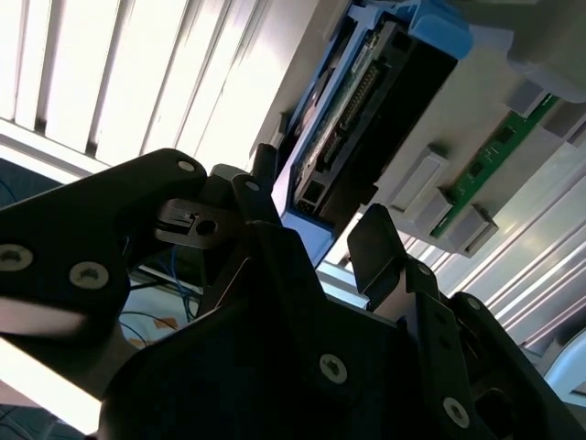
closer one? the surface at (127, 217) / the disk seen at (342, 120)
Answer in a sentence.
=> Comparing the surface at (127, 217) and the disk seen at (342, 120), the smaller distance from the camera belongs to the surface at (127, 217).
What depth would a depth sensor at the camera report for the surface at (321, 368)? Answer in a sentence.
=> The estimated depth of the surface at (321, 368) from the camera is 63 mm.
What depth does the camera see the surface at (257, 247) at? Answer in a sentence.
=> The distance between the lens and the surface at (257, 247) is 87 mm.
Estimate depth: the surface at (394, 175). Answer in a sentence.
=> Seen from the camera, the surface at (394, 175) lies at a depth of 285 mm.
